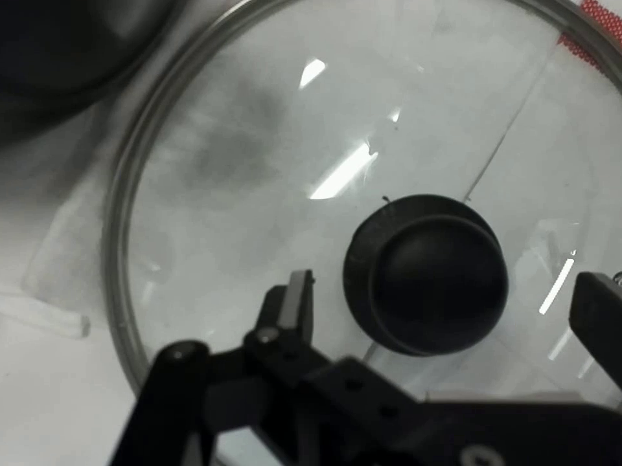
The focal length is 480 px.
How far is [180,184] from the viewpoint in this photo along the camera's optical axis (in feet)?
0.690

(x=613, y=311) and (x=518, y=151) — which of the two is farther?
(x=518, y=151)

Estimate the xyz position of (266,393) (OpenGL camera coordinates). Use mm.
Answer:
(-10, -38, -113)

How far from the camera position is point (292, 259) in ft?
0.691

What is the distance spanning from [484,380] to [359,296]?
8.3 centimetres

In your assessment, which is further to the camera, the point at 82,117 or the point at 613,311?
the point at 82,117

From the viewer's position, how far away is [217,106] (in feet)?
0.680

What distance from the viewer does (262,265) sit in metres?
0.211

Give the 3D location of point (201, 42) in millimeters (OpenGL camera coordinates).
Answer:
(-45, 79, -203)

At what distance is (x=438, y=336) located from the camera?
16.7cm

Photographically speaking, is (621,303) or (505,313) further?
(505,313)

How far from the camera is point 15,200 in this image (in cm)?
20.8

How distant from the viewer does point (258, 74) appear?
0.675ft

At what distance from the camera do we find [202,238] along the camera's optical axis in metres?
0.212

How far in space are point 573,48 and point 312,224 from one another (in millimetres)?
138

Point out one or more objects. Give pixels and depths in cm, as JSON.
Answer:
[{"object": "lid", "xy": [227, 227], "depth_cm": 21.1}, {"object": "knob", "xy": [441, 285], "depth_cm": 16.5}]

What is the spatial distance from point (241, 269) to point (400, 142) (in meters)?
0.089

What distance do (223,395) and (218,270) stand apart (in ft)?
0.349
